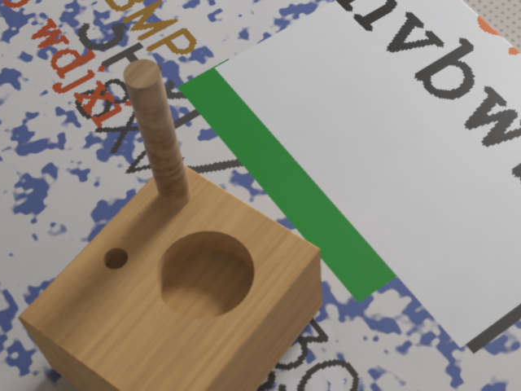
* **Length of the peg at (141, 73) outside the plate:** 6 cm
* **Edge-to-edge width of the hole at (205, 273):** 3 cm
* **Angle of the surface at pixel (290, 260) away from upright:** 90°
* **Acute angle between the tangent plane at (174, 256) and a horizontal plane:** 90°
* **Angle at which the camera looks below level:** 58°
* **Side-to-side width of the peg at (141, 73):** 1 cm
